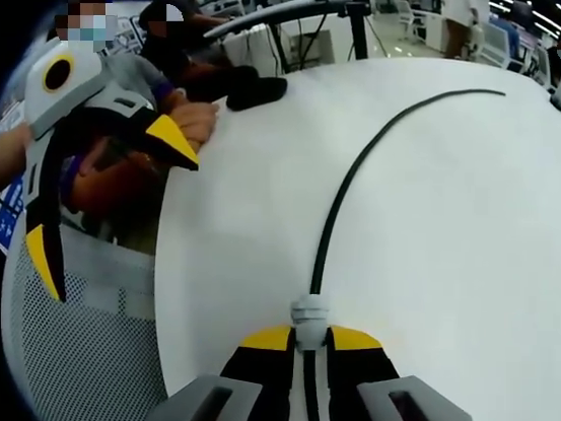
Judging by eye, pixel (x=401, y=84) is 0.25 m from the camera.
Of the gland at (x=310, y=309) and pixel (x=419, y=137), the camera is farther from pixel (x=419, y=137).
Straight-line distance, the gland at (x=310, y=309) to pixel (x=419, y=370): 0.08 m.
The nearer to the camera, of pixel (x=419, y=370) and pixel (x=155, y=297), is pixel (x=419, y=370).
The segment joining pixel (x=419, y=137) and pixel (x=319, y=292) has a length of 0.19 m.
The distance from the camera to pixel (x=349, y=258) is 0.14 m.
Pixel (x=158, y=313) sits deeper in the scene than pixel (x=319, y=292), by 0.03 m.
